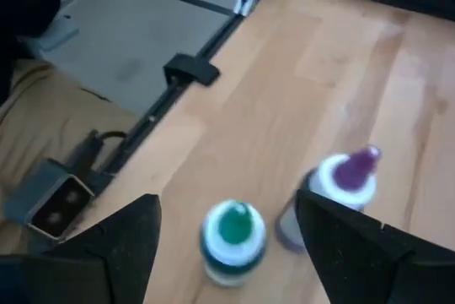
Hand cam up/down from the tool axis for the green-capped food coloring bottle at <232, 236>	Down
